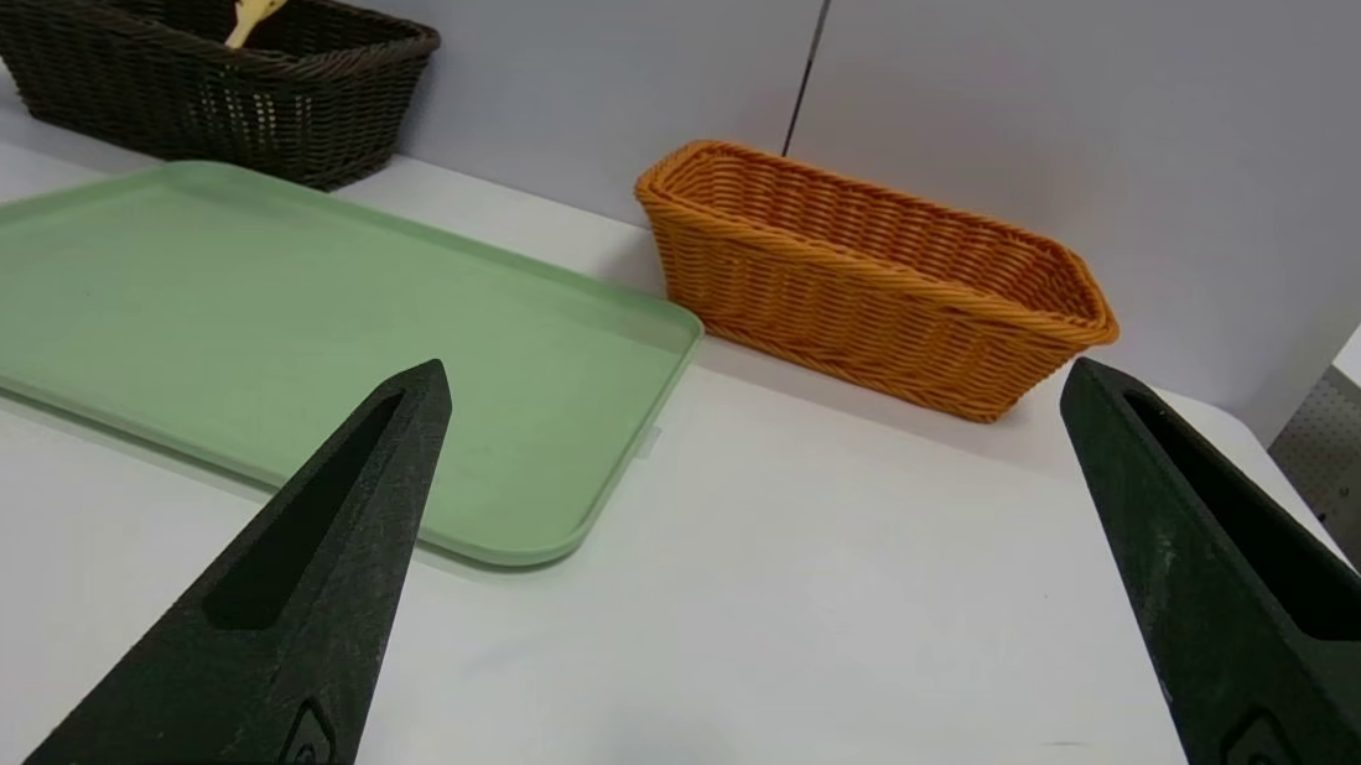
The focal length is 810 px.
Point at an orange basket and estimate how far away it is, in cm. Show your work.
Position in the image: (889, 289)
Opposite edges: (651, 222), (1082, 349)
Apparent size = sqrt((1082 - 651)^2 + (349 - 222)^2) = 449 px
Physical size: about 25.5 cm
Depth = focal length * physical size / apparent size = 810 * 25.5 / 449 = 46.0 cm
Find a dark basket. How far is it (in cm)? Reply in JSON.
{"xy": [284, 107], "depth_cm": 51.7}
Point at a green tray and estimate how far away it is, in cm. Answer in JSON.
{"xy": [185, 298], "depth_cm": 41.9}
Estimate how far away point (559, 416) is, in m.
0.405
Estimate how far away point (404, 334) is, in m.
0.439
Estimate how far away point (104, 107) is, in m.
0.554
